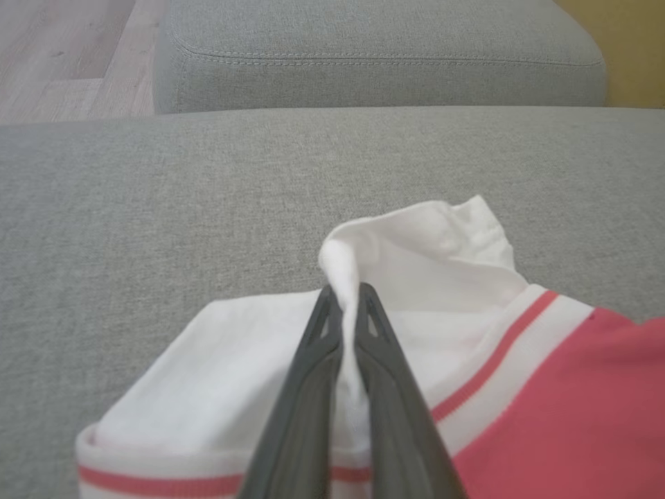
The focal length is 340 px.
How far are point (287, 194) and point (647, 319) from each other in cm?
15.2

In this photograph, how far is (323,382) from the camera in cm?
7.1

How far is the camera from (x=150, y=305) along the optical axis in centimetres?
11.6

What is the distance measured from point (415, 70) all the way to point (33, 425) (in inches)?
15.34

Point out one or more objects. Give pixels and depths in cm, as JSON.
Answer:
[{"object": "white sleeve", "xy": [430, 256], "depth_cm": 11.9}]

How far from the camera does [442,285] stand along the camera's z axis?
0.12 m

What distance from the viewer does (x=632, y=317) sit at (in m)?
0.12

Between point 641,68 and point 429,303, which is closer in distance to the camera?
point 429,303

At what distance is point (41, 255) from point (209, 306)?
7.3cm

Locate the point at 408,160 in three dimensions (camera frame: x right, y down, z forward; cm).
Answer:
(3.9, -4.6, 17.5)

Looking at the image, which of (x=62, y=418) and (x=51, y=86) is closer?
(x=62, y=418)

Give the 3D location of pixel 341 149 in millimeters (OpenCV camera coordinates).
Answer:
(5, -52, 180)

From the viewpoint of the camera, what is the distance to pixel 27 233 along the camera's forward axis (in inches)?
5.31

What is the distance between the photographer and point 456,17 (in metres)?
0.37

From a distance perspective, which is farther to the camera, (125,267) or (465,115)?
(465,115)

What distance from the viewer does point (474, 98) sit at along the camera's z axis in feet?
1.23

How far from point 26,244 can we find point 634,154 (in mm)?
313

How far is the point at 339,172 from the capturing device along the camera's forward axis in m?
0.17
